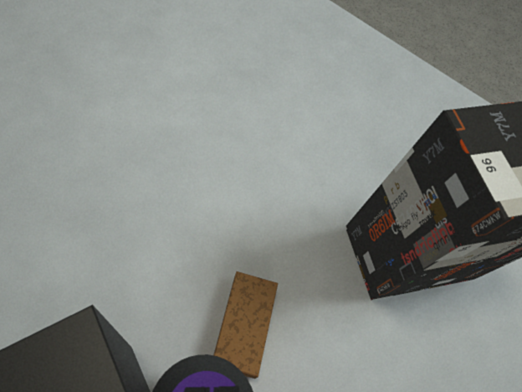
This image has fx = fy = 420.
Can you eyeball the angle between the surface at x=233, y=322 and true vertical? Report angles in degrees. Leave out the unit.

90

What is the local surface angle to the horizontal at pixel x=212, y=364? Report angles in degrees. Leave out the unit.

66

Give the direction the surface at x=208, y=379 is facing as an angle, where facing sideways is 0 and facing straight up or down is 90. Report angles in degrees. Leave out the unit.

90

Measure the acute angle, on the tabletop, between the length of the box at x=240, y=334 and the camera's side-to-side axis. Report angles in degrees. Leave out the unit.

77

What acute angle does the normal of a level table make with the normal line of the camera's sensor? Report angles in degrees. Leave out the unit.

28

